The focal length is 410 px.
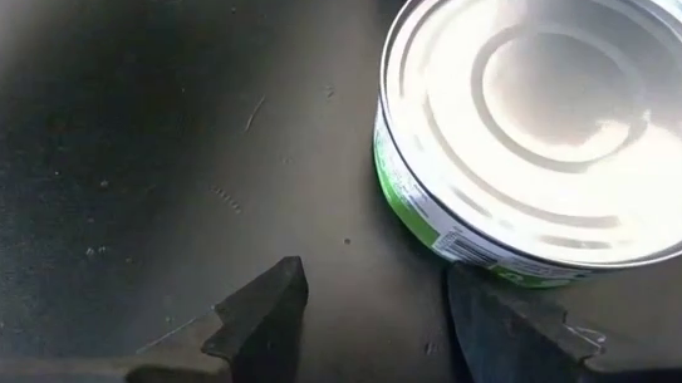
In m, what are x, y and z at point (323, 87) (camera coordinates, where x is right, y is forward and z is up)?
(-0.005, 0.125, 0.032)

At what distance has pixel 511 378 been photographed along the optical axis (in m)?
0.073

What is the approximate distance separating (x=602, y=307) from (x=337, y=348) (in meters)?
0.069

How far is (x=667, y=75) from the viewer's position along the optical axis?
0.089m

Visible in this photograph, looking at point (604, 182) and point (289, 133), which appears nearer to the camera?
point (604, 182)

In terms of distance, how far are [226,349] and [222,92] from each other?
88 mm

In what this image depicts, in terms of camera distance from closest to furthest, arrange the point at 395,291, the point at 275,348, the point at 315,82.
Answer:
1. the point at 275,348
2. the point at 395,291
3. the point at 315,82

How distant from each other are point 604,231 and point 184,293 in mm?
95

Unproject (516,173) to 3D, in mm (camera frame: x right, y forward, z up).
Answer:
(36, 82, 4)

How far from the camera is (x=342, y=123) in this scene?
0.120 meters

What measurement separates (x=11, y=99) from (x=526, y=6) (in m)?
0.148

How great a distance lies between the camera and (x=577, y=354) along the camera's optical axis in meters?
0.058

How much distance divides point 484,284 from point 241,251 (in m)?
0.060

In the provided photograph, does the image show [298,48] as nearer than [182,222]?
No

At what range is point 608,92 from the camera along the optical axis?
89 mm

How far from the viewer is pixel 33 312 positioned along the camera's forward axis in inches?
3.88

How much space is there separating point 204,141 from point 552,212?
0.301 ft

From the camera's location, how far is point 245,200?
11.1 cm

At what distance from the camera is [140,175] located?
0.376 ft

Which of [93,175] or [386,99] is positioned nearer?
[386,99]

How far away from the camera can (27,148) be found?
0.119 m

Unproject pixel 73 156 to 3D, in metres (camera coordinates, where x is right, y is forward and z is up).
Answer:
(-0.079, 0.119, 0.010)

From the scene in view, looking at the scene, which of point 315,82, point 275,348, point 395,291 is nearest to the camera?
point 275,348
